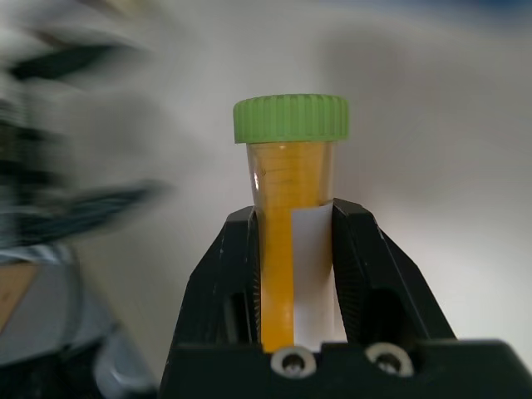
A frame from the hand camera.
Query: how long is the green cap actually, not in the image
Measure in metres.
Result: 0.030
Query: In the real world, how wide is the green cap (metres)?
Result: 0.011
Query: camera to the green cap distance pls
Measure in metres.
Result: 0.079
